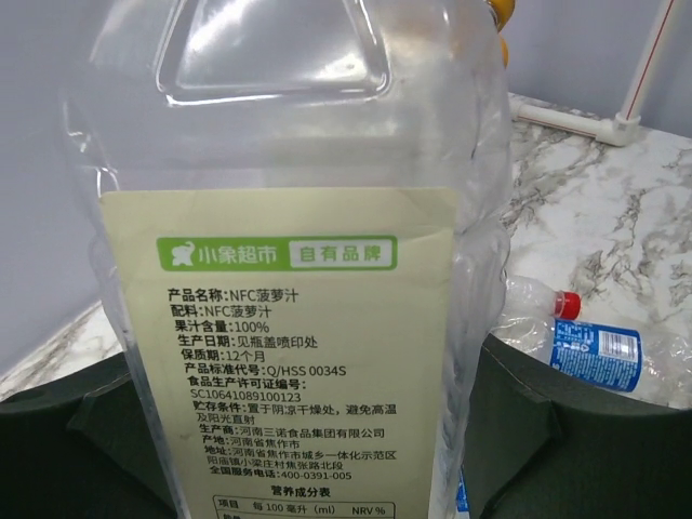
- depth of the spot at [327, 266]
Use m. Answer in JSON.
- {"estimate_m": 0.060}
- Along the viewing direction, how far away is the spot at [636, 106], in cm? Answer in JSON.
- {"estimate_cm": 60.8}
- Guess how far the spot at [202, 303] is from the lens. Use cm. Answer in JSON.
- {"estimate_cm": 6.3}
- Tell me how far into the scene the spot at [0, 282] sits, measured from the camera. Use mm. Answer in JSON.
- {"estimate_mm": 509}
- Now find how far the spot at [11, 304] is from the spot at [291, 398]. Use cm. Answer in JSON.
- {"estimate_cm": 62.0}
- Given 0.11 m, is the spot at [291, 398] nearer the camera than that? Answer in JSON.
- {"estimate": true}
